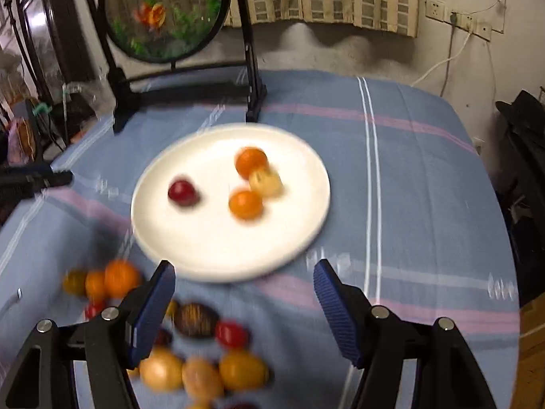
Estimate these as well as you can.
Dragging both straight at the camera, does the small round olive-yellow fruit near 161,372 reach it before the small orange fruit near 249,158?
Yes.
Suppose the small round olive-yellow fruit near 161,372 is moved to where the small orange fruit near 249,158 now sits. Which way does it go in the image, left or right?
Right.
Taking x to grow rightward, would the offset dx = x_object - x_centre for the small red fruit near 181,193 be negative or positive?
Negative.
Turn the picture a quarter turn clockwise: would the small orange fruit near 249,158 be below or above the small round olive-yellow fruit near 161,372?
Below.
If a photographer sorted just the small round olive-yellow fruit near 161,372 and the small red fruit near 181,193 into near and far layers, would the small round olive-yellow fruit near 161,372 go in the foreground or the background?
The foreground.
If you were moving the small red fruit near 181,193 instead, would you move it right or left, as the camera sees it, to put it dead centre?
Right.
